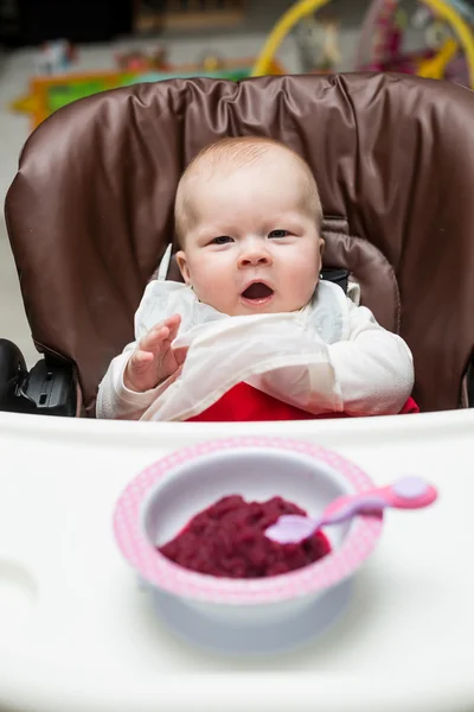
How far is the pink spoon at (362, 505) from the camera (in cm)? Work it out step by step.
Edges: (265, 534), (434, 486)
Physical size parallel to the image plane ~ 11.5 cm
Apparent size = sqrt((434 - 265)**2 + (534 - 486)**2) = 176 px
Focal length ~ 820 px
Distance from the camera = focal length * physical size / apparent size = 820 * 11.5 / 176 = 53.6 cm
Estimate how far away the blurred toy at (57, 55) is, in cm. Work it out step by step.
Edges: (35, 57), (74, 57)
Physical size parallel to the image plane ~ 17.8 cm
Apparent size = 74 - 35 = 39 px
Distance from the camera = focal length * physical size / apparent size = 820 * 17.8 / 39 = 374.3 cm
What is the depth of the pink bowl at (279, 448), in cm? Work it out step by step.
Edges: (113, 520), (382, 520)
Physical size parallel to the image plane ~ 18.6 cm
Apparent size = 382 - 113 = 269 px
Distance from the camera = focal length * physical size / apparent size = 820 * 18.6 / 269 = 56.7 cm
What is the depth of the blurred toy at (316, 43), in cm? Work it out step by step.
Edges: (313, 14), (313, 73)
Physical size parallel to the image plane ~ 24.7 cm
Apparent size = 73 - 14 = 59 px
Distance from the camera = focal length * physical size / apparent size = 820 * 24.7 / 59 = 343.3 cm
